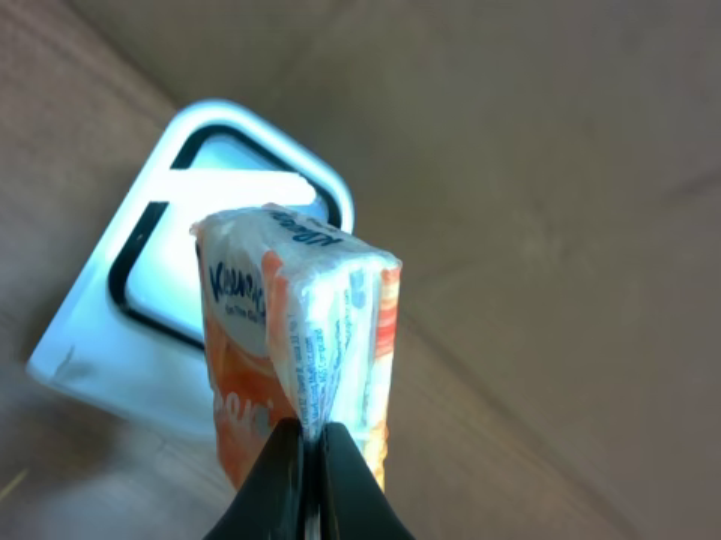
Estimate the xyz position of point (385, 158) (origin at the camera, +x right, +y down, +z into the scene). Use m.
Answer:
(0.012, -0.058, 0.252)

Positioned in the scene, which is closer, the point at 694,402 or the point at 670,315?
the point at 670,315

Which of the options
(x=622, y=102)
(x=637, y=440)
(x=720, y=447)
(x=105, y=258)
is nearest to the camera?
(x=105, y=258)

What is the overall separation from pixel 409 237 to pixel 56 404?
198mm

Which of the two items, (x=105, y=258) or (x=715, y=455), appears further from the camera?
(x=715, y=455)

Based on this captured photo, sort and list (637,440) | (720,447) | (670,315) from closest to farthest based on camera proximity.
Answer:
(670,315) → (720,447) → (637,440)

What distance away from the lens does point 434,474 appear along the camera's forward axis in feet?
1.04

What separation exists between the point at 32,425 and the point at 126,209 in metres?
0.11

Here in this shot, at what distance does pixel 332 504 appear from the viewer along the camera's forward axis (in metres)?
0.06

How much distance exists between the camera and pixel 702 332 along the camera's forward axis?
0.829 ft

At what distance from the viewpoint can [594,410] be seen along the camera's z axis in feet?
1.11

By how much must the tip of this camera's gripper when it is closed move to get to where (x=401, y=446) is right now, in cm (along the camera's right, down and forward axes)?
(3.4, 7.6, 21.2)

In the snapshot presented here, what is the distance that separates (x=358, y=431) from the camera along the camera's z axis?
100mm

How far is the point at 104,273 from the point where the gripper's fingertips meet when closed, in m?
0.11

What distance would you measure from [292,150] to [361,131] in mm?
58

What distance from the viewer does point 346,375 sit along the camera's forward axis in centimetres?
9.4

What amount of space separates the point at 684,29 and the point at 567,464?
33.5cm

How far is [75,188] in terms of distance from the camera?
22.8 cm

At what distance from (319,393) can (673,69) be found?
0.17 meters

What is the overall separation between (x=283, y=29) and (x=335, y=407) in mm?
191

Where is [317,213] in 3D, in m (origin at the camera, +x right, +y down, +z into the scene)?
(-0.019, -0.024, 0.205)

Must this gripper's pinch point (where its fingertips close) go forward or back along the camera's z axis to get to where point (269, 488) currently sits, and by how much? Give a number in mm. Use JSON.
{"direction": "back", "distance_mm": 29}

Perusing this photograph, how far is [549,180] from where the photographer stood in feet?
0.74

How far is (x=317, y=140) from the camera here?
0.26 m

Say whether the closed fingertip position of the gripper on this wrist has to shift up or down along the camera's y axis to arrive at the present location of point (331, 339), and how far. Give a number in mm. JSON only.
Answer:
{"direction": "up", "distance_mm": 22}

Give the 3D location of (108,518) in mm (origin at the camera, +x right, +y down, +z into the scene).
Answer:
(-109, 108, 201)

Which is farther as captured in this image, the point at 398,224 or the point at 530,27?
the point at 398,224
